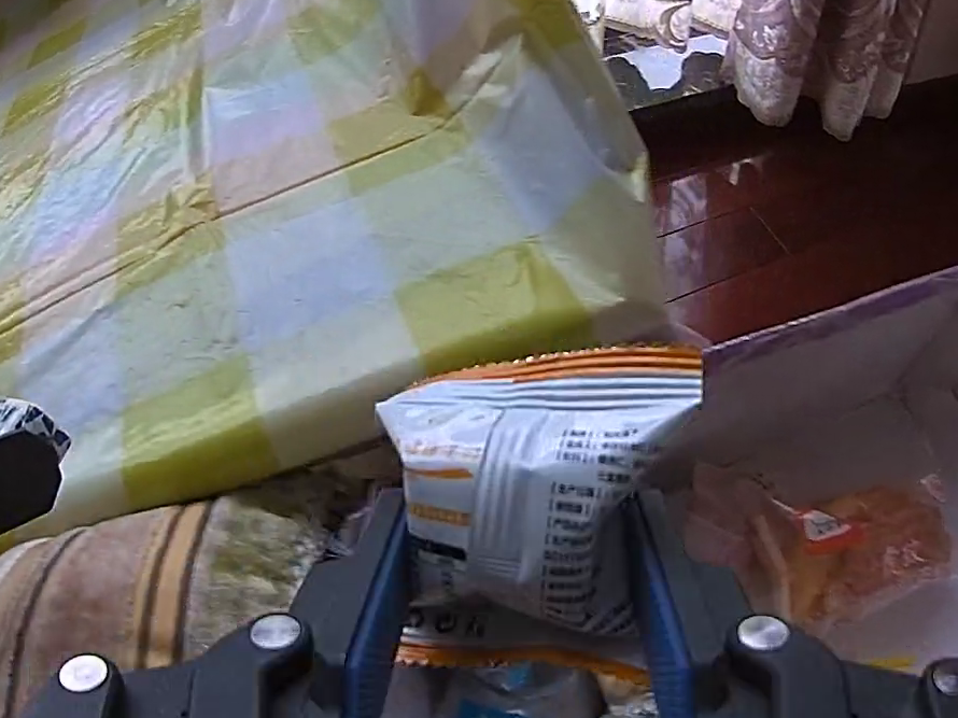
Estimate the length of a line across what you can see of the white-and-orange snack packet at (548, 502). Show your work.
Physical size ≈ 4.2 cm
Opposite edges: (538, 380), (560, 625)
Size in pixels = √((560 − 538)² + (625 − 380)²) = 246 px
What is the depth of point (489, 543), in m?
0.101
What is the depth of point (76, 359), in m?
0.229
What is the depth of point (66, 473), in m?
0.198
